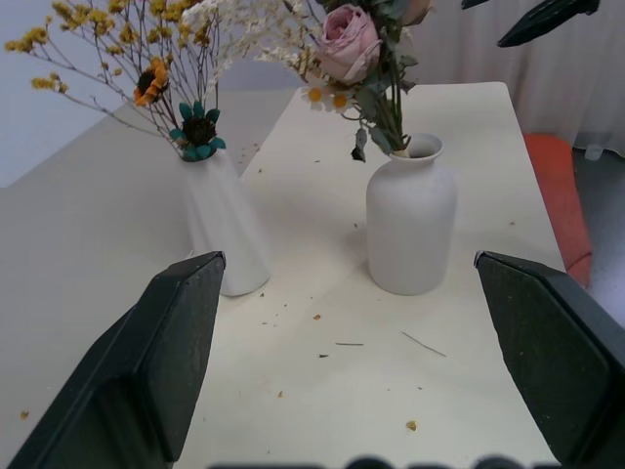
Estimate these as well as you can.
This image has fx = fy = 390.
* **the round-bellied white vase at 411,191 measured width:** 2.8 inches.
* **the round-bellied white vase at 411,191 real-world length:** 5.5 inches.
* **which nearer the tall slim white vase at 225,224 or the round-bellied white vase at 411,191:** The round-bellied white vase.
